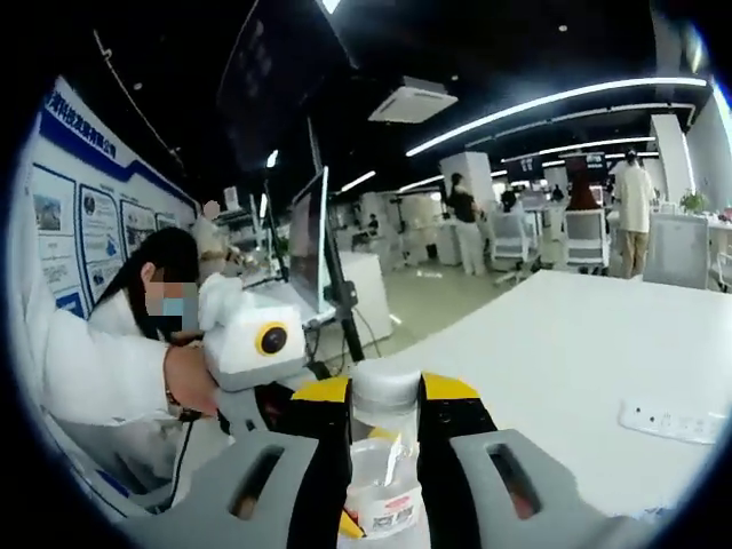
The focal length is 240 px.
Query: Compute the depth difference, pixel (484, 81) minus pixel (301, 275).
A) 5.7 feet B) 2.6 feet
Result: A
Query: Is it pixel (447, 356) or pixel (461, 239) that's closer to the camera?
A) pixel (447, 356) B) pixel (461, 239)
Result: A
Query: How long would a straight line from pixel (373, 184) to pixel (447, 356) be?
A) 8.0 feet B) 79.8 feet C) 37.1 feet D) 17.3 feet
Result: D
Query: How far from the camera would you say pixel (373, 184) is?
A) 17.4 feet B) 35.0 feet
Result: A
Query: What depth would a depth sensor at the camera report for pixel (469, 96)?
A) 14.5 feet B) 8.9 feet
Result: B
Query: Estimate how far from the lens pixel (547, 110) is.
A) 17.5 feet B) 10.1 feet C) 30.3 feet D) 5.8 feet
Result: B
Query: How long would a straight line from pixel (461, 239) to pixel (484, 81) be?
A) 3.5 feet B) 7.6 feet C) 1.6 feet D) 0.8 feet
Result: B
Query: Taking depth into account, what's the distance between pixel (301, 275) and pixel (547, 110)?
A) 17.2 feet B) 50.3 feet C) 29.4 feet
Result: A
